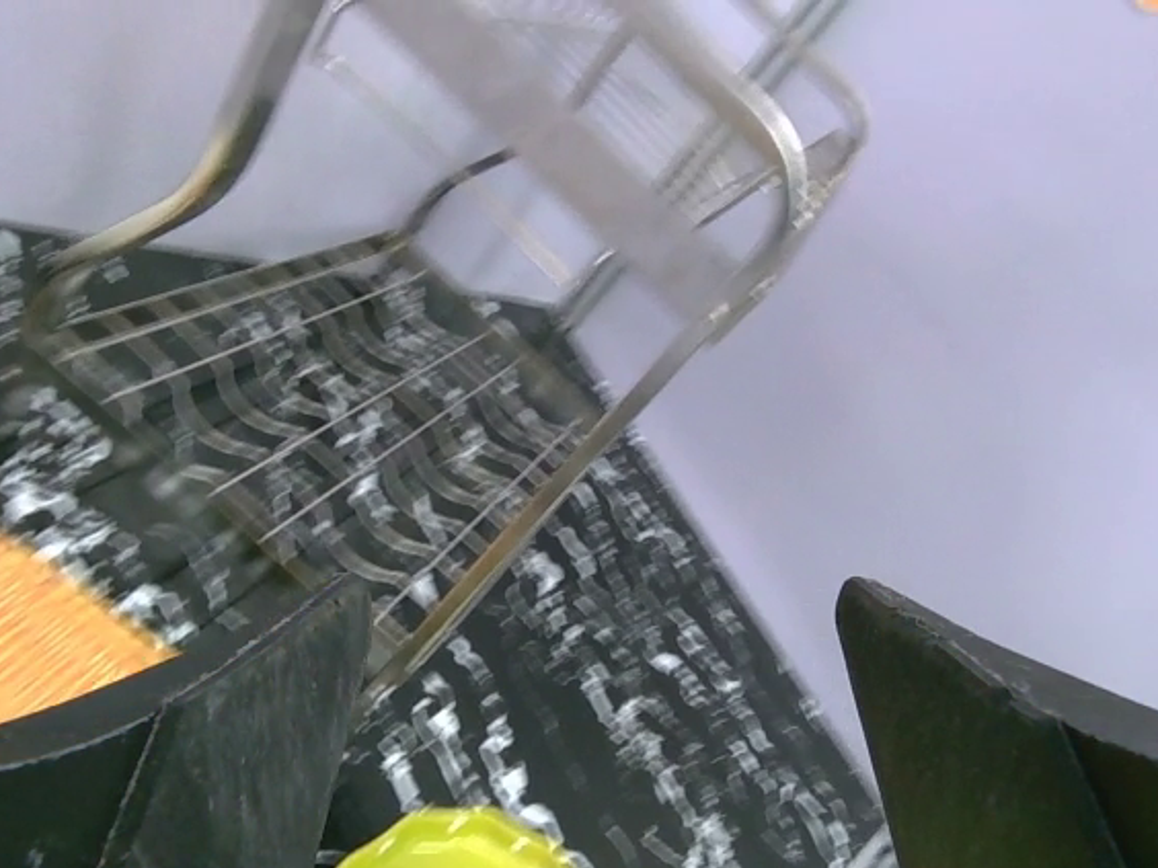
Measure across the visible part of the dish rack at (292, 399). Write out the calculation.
Actual span ~ 20.8 cm
Edge pixels: (251, 40), (651, 399)
Span in the image = sqrt((651 - 251)**2 + (399 - 40)**2) = 537 px
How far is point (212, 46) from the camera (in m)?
0.533
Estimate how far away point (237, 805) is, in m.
0.096
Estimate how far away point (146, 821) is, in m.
0.077
